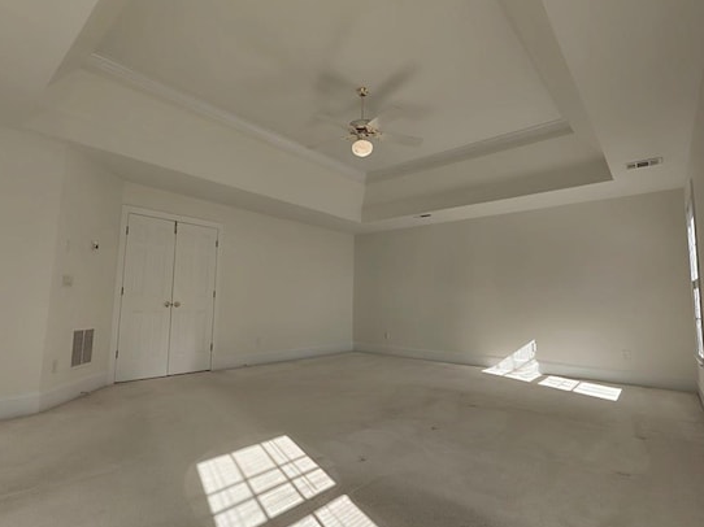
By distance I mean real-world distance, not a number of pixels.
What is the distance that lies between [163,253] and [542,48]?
4.84 meters

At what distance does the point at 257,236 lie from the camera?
606 centimetres

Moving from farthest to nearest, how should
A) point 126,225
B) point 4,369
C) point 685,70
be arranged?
point 126,225 → point 4,369 → point 685,70

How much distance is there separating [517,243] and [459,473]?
451cm

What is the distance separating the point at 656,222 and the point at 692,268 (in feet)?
3.09

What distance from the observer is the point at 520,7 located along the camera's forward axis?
2.12 metres

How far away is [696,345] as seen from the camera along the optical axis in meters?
4.28

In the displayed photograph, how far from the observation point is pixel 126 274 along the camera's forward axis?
4.52 metres

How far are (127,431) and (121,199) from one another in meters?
3.00

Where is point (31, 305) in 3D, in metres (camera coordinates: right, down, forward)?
(-2.99, 0.39, 3.18)

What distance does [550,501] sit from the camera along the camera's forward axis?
1.94m

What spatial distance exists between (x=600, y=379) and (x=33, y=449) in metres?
6.27

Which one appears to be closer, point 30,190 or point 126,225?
point 30,190

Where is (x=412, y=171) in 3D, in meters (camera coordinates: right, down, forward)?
(0.96, -1.47, 5.75)

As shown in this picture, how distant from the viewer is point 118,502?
179 centimetres

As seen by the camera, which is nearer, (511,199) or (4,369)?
(4,369)

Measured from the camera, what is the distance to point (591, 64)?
8.01 ft

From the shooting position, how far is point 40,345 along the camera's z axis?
3211 mm

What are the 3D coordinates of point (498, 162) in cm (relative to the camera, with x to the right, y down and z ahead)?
(205, -142, 508)

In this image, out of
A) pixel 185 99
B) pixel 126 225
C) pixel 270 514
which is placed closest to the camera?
pixel 270 514

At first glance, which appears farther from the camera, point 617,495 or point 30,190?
point 30,190

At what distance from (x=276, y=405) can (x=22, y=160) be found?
11.0 ft

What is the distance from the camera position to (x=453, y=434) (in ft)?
9.57
